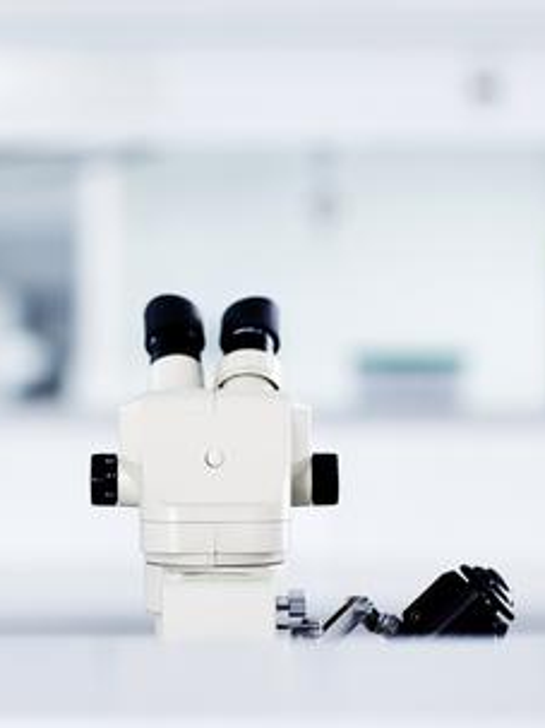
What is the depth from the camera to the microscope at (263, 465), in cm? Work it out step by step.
Opposite edges: (143, 581), (508, 584)
Physical span parallel to the image plane ~ 24.8 cm
Apparent span = sqrt((508 - 143)**2 + (584 - 581)**2) = 365 px
Focal length ~ 2720 px
Depth = focal length * physical span / apparent span = 2720 * 24.8 / 365 = 184.8 cm
